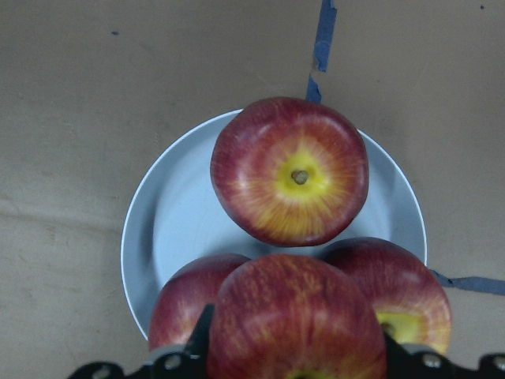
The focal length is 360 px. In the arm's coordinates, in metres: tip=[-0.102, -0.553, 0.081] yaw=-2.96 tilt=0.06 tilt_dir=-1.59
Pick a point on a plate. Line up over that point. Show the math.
Plate: at (177, 223)
Where the gripper would land: (271, 274)
Error right in the picture ≈ -0.060 m
Error up in the picture ≈ 0.035 m
Picture right, in the arm's axes = (cos(yaw), sin(yaw)) = (cos(-2.96), sin(-2.96)) = (-0.984, -0.181)
Picture up, in the arm's axes = (-sin(yaw), cos(yaw)) = (0.181, -0.984)
Move = error right × picture right + error up × picture up = -0.060 × (-0.984, -0.181) + 0.035 × (0.181, -0.984) = (0.065, -0.024) m
Target = tip + move = (-0.102, -0.553) + (0.065, -0.024) = (-0.037, -0.577) m
Distance to move = √(0.065² + (-0.024)²) = 0.069 m
Lined up before moving (within 0.02 m)? 0.069 ≥ 0.02, so no
